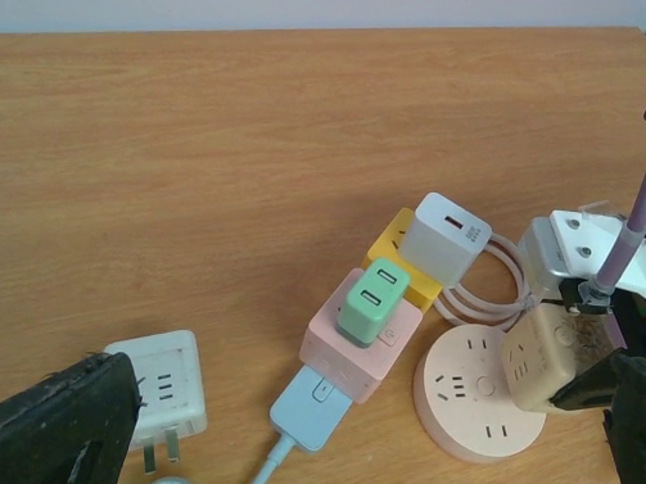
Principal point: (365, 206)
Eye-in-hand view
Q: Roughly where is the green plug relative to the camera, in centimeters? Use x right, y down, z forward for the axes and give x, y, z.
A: 0.8, 4.8, 29.7
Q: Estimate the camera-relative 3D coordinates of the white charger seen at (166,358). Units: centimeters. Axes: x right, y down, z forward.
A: -12.7, 9.7, 31.8
